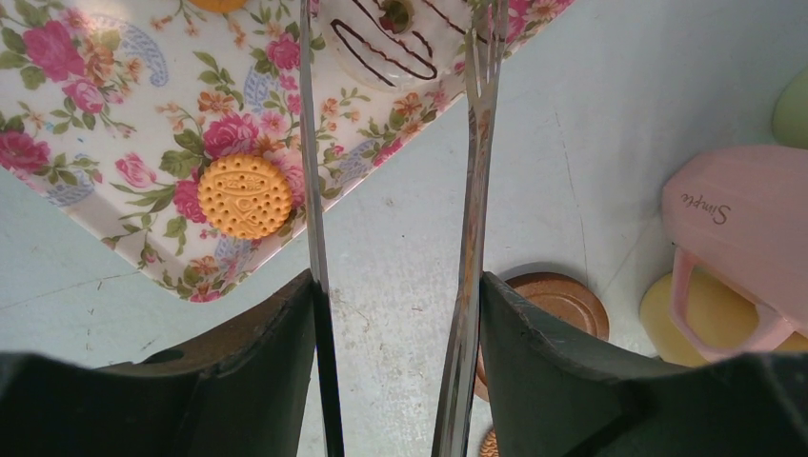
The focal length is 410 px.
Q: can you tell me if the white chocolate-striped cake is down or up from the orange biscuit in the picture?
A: Up
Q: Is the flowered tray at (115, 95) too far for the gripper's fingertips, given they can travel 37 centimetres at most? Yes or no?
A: No
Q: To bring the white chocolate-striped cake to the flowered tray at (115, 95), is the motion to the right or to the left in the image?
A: Left
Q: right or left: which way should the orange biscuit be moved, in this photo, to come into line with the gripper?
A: Right
